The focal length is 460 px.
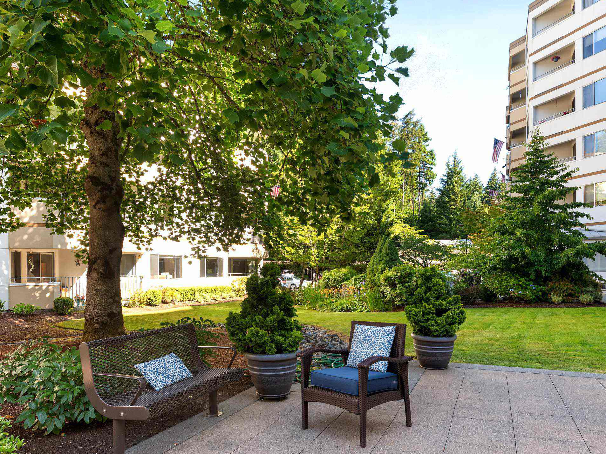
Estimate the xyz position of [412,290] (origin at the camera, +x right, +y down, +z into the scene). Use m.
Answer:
(1.74, 1.02, 7.27)

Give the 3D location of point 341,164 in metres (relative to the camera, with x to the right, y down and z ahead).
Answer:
(0.45, -0.73, 5.43)

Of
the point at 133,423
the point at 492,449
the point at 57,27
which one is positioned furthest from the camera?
the point at 133,423

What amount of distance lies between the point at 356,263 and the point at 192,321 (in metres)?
18.2

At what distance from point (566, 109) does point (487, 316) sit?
68.0 feet

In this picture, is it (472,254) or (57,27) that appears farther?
(472,254)

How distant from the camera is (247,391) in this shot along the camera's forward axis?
20.0 feet

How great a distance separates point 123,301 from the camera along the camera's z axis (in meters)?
20.4

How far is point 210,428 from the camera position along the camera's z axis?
4644 millimetres

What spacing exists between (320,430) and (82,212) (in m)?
7.76

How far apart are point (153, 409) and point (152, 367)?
2.44 ft

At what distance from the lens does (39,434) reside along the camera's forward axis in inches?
174

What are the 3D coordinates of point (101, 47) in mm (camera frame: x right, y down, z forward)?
(-1456, -1294, 3355)

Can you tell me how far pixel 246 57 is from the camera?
4791mm

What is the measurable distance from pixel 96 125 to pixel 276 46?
4.45 metres

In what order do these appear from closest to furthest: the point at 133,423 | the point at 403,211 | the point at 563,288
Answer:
the point at 133,423 → the point at 563,288 → the point at 403,211

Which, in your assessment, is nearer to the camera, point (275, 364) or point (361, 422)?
point (361, 422)

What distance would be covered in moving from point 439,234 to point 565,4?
931 inches

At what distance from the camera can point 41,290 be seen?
1749cm

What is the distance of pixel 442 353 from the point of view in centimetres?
703

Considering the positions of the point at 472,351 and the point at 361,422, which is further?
the point at 472,351

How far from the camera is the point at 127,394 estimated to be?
14.1 feet

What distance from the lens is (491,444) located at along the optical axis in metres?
4.13
